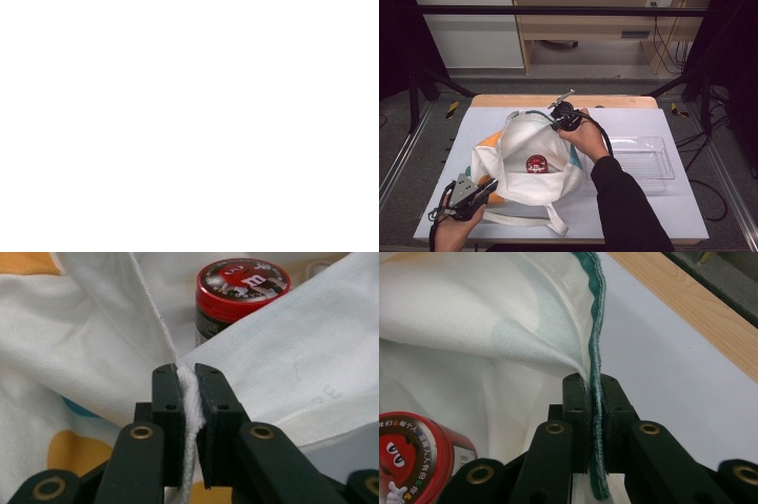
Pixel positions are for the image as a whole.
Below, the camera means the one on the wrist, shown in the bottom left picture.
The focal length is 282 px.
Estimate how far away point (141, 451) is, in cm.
6.5
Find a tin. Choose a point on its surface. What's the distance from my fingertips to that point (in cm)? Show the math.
Where the fingertips would meet: at (180, 390), depth ≈ 11.4 cm
Tin: at (241, 291), depth ≈ 18.3 cm
Forward = object depth − fingertip depth = 18.3 − 11.4 = 6.9 cm
Right of the fingertips ≈ 4.5 cm
Down from the fingertips ≈ -6.0 cm
Distance = √(forward² + right² + down²) = √(6.9² + 4.5² + (-6.0)²) = 10.2 cm
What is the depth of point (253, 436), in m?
0.069
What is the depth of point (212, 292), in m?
0.187
